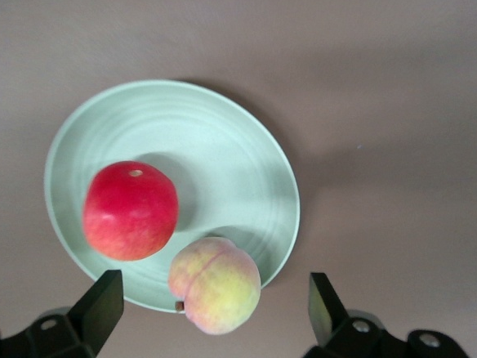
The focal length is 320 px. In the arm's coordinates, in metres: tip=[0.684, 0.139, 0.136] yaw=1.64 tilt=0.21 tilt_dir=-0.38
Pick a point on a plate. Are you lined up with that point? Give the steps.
Plate: pixel (221, 163)
Spot straight below the gripper: (239, 184)
Gap right in the picture ≈ -0.017 m
Gap up in the picture ≈ 0.020 m
Picture right, in the arm's axes = (cos(yaw), sin(yaw)) = (cos(1.64), sin(1.64)) = (-0.069, 0.998)
Picture up, in the arm's axes = (-sin(yaw), cos(yaw)) = (-0.998, -0.069)
Move = gap right * picture right + gap up * picture up = -0.017 * (-0.069, 0.998) + 0.020 * (-0.998, -0.069) = (-0.019, -0.018) m
Goal = tip + move = (0.684, 0.139) + (-0.019, -0.018) = (0.665, 0.121) m
Length of the move = sqrt((-0.019)^2 + (-0.018)^2) = 0.026 m
Lined up (within 0.02 m)? 0.026 >= 0.02, so no
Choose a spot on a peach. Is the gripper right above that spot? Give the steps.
Peach: pixel (215, 285)
Spot straight below the gripper: (239, 184)
Gap right in the picture ≈ -0.014 m
Gap up in the picture ≈ -0.054 m
Picture right, in the arm's axes = (cos(yaw), sin(yaw)) = (cos(1.64), sin(1.64)) = (-0.069, 0.998)
Picture up, in the arm's axes = (-sin(yaw), cos(yaw)) = (-0.998, -0.069)
Move = gap right * picture right + gap up * picture up = -0.014 * (-0.069, 0.998) + (-0.054) * (-0.998, -0.069) = (0.055, -0.010) m
Goal = tip + move = (0.684, 0.139) + (0.055, -0.010) = (0.739, 0.129) m
Length of the move = sqrt(0.055^2 + (-0.010)^2) = 0.056 m
Lined up (within 0.02 m)? 0.056 >= 0.02, so no
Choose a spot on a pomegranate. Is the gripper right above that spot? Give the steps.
Pomegranate: pixel (131, 209)
Spot straight below the gripper: (239, 184)
Gap right in the picture ≈ -0.075 m
Gap up in the picture ≈ 0.004 m
Picture right, in the arm's axes = (cos(yaw), sin(yaw)) = (cos(1.64), sin(1.64)) = (-0.069, 0.998)
Picture up, in the arm's axes = (-sin(yaw), cos(yaw)) = (-0.998, -0.069)
Move = gap right * picture right + gap up * picture up = -0.075 * (-0.069, 0.998) + 0.004 * (-0.998, -0.069) = (0.001, -0.075) m
Goal = tip + move = (0.684, 0.139) + (0.001, -0.075) = (0.685, 0.064) m
Length of the move = sqrt(0.001^2 + (-0.075)^2) = 0.075 m
Lined up (within 0.02 m)? 0.075 >= 0.02, so no
